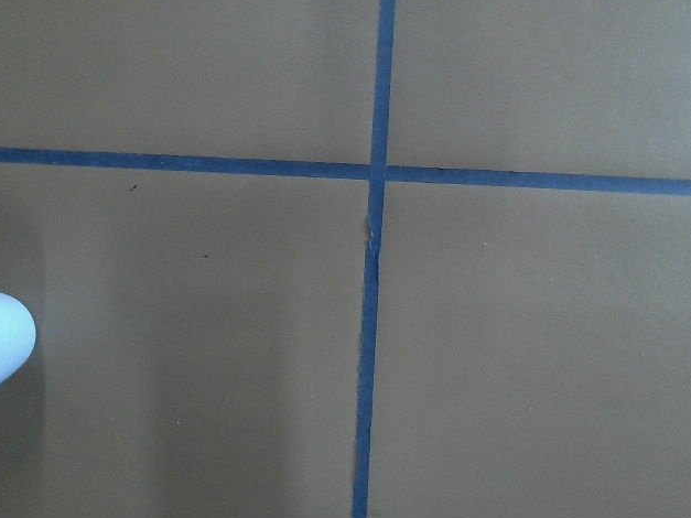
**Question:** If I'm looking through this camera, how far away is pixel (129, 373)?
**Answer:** Maybe 13.3 inches.

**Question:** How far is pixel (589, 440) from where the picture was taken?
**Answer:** The camera is 13.2 inches from pixel (589, 440).

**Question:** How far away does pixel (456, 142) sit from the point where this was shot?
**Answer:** Looks like 13.0 inches.

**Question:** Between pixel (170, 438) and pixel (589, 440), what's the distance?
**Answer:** Looks like 10.9 inches.

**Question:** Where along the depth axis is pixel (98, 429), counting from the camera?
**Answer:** Looks like 13.3 inches.

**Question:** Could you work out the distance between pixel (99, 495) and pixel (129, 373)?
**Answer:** roughly 3.3 inches

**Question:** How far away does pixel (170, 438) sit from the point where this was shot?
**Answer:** It's about 13.3 inches away.

